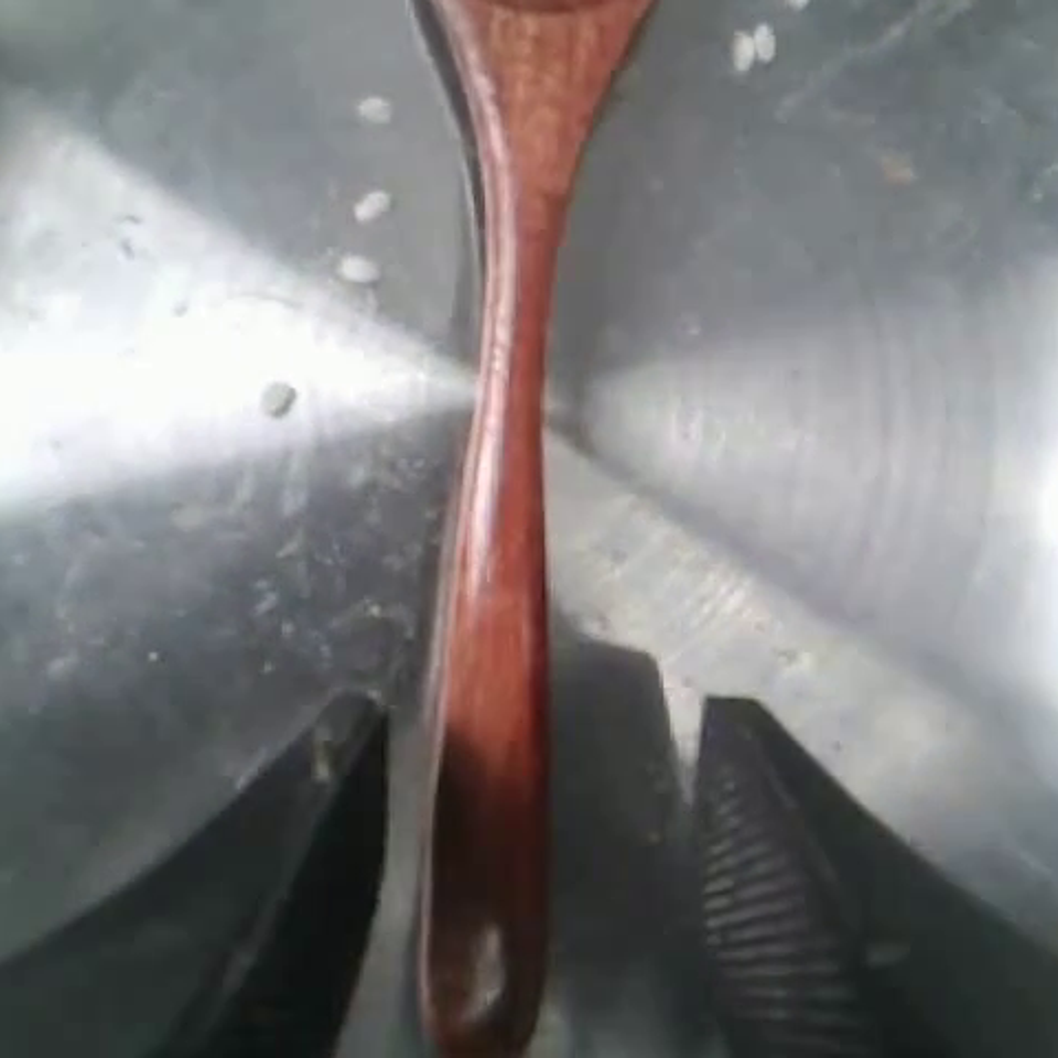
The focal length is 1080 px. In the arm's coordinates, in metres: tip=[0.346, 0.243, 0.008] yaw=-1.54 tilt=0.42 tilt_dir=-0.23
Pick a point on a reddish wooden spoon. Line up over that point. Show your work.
Reddish wooden spoon: at (536, 60)
Where the gripper would land: (549, 771)
Gap right in the picture ≈ -0.001 m
Gap up in the picture ≈ 0.084 m
Picture right, in the arm's axes = (cos(yaw), sin(yaw)) = (cos(-1.54), sin(-1.54)) = (0.031, -1.000)
Picture up, in the arm's axes = (-sin(yaw), cos(yaw)) = (1.000, 0.031)
Move = gap right · picture right + gap up · picture up = -0.001 · (0.031, -1.000) + 0.084 · (1.000, 0.031) = (0.084, 0.004) m
Goal = tip + move = (0.346, 0.243) + (0.084, 0.004) = (0.430, 0.247) m
Distance to move = √(0.084² + 0.004²) = 0.084 m
Lined up already (within 0.02 m)? 0.084 ≥ 0.02, so no
